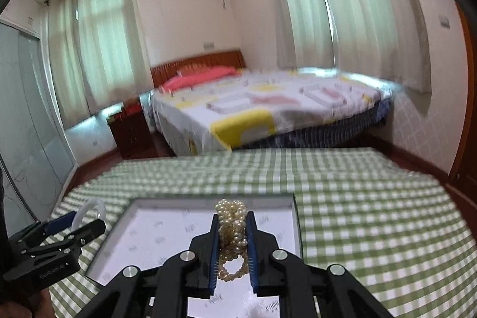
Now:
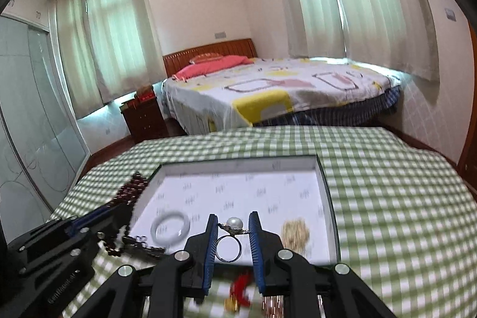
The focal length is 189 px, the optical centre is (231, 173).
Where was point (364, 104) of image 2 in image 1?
[352, 120]
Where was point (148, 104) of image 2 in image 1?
[134, 117]
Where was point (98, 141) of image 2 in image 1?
[85, 153]
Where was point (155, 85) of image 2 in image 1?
[142, 97]
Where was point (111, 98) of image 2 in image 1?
[98, 110]
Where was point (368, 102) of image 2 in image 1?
[356, 117]
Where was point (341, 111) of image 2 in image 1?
[328, 129]
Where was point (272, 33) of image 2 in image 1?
[260, 44]
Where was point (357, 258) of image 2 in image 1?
hidden
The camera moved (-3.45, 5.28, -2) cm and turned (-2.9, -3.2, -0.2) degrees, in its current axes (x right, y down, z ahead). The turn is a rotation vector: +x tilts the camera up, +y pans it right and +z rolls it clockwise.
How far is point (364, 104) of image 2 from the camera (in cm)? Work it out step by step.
In image 1: (352, 120)
Lens distortion: too large to triangulate
Depth: about 80.6 cm
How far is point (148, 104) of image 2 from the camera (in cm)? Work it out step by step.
In image 1: (134, 117)
Lens distortion: too large to triangulate
Depth: about 193.4 cm
